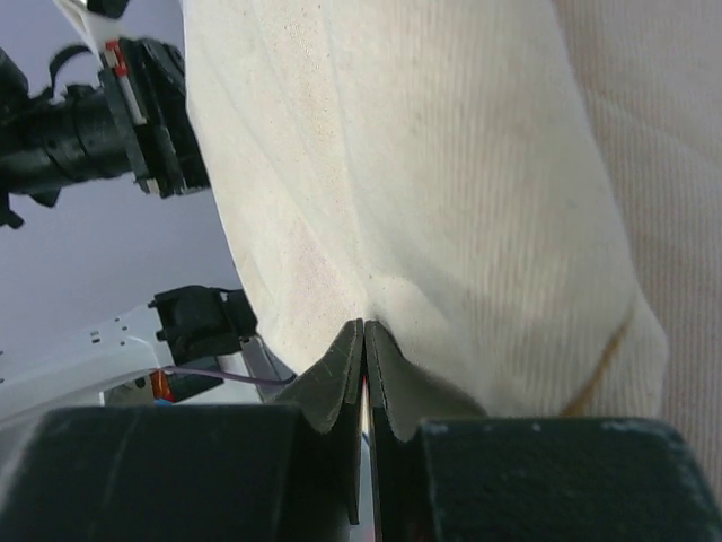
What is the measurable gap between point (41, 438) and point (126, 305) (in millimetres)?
867

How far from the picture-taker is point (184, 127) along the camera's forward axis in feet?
0.989

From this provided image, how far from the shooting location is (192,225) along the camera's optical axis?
2.545 feet

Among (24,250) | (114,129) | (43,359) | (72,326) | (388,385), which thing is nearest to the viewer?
(388,385)

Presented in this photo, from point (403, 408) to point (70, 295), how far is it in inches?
32.73

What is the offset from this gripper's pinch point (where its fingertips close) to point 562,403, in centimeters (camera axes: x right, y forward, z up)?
(3.8, -6.6, -0.6)

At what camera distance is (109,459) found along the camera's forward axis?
31 mm

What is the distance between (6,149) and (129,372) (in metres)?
0.281

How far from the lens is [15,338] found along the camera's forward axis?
729mm

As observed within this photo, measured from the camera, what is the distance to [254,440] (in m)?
0.032

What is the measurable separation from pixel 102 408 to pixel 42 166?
34.4cm

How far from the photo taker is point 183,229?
772 mm

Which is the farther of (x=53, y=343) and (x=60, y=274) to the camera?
(x=60, y=274)

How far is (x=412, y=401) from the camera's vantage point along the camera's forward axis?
0.265ft

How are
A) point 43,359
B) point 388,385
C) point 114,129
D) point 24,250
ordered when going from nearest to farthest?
point 388,385 < point 114,129 < point 43,359 < point 24,250

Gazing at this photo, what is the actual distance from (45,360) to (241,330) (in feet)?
0.660

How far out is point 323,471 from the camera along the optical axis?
0.165ft

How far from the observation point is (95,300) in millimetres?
762

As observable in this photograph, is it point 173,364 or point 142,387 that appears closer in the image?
point 173,364

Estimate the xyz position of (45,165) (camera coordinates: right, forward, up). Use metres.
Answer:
(-0.220, 0.298, 0.077)

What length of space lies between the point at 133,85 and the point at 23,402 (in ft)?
1.222

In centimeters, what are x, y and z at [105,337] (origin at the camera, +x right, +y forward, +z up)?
(-29.1, 48.3, -6.5)

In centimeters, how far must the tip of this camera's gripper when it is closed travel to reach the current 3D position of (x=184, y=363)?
43.6

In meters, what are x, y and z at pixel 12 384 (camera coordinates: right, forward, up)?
(-0.359, 0.440, -0.107)

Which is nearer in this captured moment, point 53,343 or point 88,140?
point 88,140

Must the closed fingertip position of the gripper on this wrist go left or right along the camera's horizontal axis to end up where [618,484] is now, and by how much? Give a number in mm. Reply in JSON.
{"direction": "right", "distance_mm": 19}

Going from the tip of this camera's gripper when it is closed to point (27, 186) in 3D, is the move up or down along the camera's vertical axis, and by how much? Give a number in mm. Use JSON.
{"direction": "up", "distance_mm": 82}
